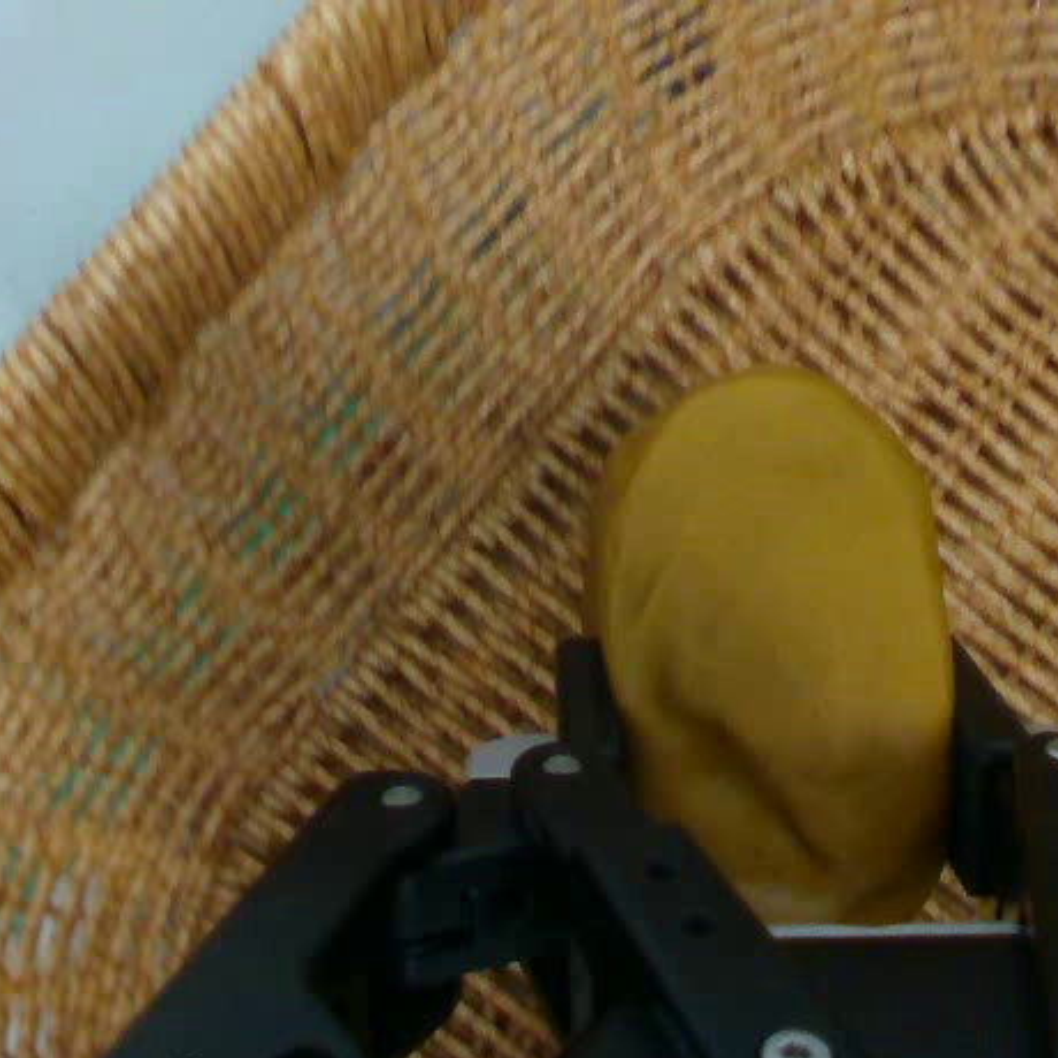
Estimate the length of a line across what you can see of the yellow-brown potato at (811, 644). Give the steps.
Physical size: about 4.1 cm
Edges: (608, 668), (946, 629)
Size in pixels = sqrt((946 - 608)^2 + (668 - 629)^2) = 340 px
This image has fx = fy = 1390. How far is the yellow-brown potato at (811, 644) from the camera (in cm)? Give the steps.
Depth = focal length * physical size / size in pixels = 1390 * 4.1 / 340 = 16.8 cm
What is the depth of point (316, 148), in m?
0.201
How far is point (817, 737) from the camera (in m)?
0.164
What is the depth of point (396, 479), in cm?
23.4
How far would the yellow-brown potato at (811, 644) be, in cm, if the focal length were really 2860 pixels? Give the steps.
Depth = focal length * physical size / size in pixels = 2860 * 4.1 / 340 = 34.5 cm
